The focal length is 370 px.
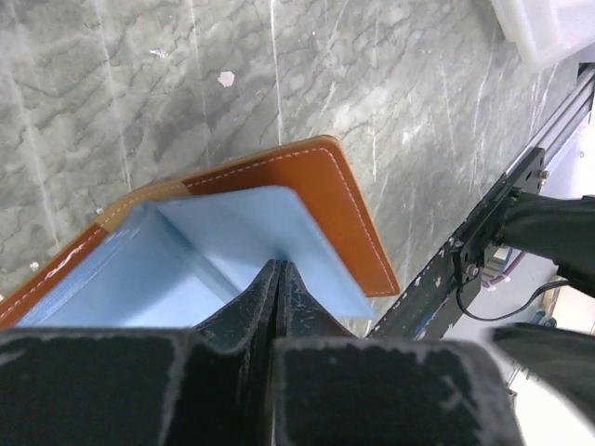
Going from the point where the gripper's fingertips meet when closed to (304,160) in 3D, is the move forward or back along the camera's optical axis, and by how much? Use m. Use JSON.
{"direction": "back", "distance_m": 0.029}

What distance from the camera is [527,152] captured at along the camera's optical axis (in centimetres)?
42.7

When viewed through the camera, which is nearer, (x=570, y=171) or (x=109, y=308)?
(x=109, y=308)

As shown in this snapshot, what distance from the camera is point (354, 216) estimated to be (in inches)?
5.41

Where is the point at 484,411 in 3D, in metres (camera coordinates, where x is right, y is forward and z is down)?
(0.016, 0.030, 0.016)

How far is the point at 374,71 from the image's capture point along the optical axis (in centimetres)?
21.7

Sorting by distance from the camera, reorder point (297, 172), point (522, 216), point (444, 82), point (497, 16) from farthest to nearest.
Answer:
1. point (522, 216)
2. point (497, 16)
3. point (444, 82)
4. point (297, 172)

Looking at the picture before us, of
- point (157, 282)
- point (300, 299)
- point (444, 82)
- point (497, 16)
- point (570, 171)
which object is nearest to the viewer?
point (300, 299)

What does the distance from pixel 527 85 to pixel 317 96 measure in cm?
30.1

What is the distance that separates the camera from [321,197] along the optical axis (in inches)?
5.20

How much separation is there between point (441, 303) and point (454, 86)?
0.210 m

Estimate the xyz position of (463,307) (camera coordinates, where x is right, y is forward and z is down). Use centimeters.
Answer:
(18.7, 40.7, 9.2)

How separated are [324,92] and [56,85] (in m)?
0.125

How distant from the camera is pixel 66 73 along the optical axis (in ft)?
0.394

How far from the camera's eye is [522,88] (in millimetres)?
366

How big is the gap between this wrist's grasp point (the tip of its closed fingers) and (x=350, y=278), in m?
0.026

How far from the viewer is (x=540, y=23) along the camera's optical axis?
0.268 meters

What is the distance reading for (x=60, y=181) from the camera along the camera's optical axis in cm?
12.7

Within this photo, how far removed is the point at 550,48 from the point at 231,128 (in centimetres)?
27.4

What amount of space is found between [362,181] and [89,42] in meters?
0.165

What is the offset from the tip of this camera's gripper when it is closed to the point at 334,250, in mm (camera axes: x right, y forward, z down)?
(14, 2, -8)

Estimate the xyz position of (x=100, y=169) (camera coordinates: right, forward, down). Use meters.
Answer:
(-0.073, 0.135, -0.021)

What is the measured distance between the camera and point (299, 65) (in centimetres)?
18.1

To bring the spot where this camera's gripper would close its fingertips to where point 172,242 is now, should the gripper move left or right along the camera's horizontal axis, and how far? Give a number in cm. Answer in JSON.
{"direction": "left", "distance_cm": 5.1}

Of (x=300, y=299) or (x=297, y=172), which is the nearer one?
(x=300, y=299)

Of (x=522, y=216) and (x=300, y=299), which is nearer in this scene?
(x=300, y=299)
